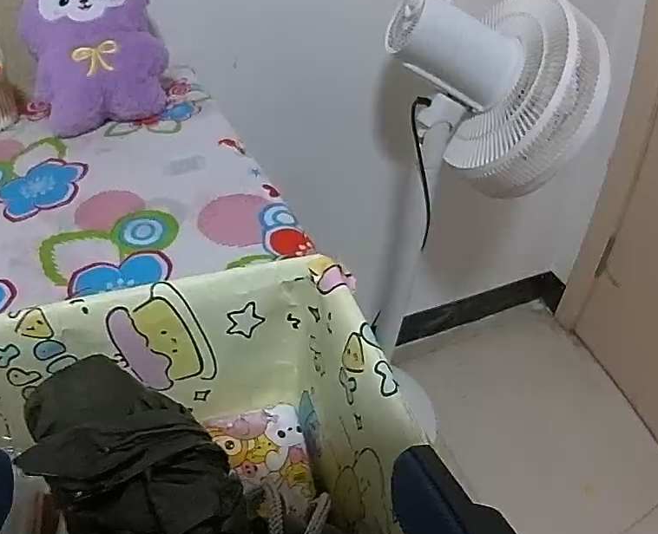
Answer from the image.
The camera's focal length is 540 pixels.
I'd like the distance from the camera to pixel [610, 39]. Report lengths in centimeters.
Roughly 90.5 centimeters from the viewpoint.
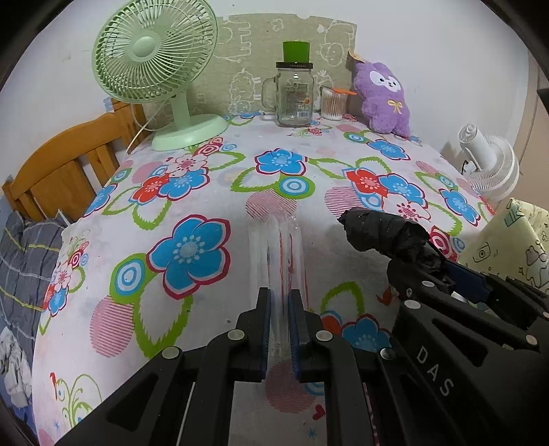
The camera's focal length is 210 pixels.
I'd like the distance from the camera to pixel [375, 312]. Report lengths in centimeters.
Roughly 14.3 centimeters from the viewpoint.
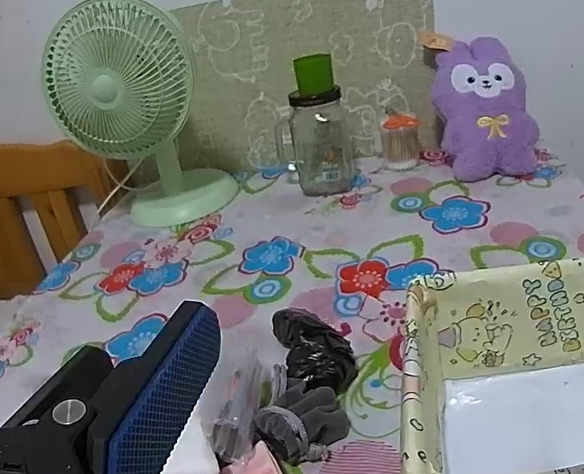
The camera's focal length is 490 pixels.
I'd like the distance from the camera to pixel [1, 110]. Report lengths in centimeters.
Roughly 86.1 centimeters from the viewpoint.
